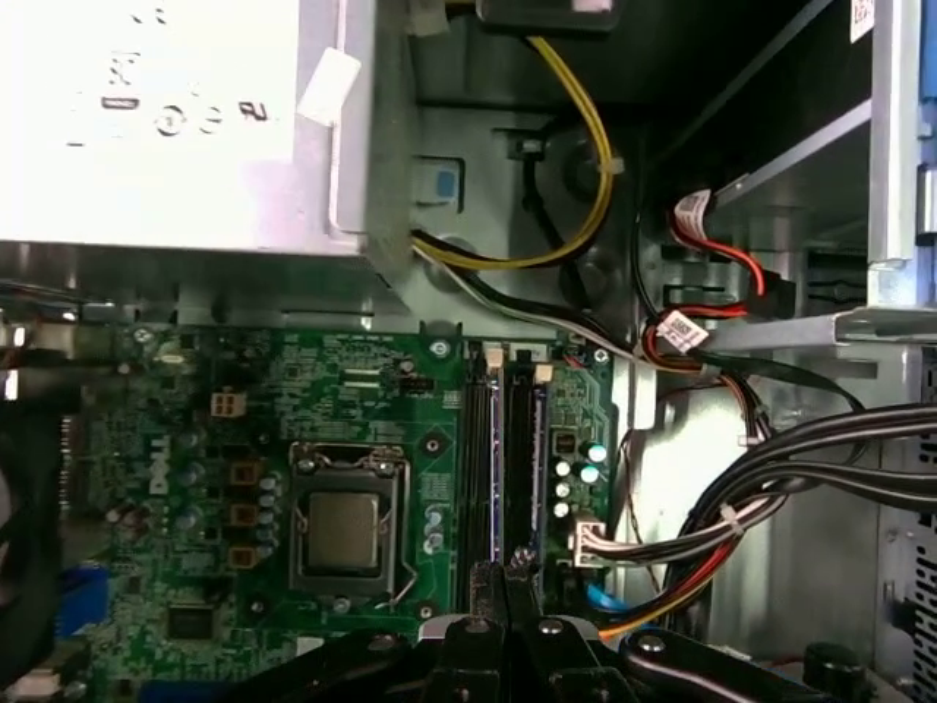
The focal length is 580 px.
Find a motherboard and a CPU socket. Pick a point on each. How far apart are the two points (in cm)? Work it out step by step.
Motherboard: pixel (295, 489), depth ≈ 25.4 cm
CPU socket: pixel (349, 486), depth ≈ 25.4 cm
Gap in the image plane ≈ 2.4 cm
Depth gap = 25.4 - 25.4 = 0.0 cm
Total distance = √(gap in the image plane² + depth gap²) = √(2.4² + 0.0²) = 2.4 cm
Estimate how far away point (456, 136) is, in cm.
27.3
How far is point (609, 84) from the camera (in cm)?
24.1
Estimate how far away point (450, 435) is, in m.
0.262
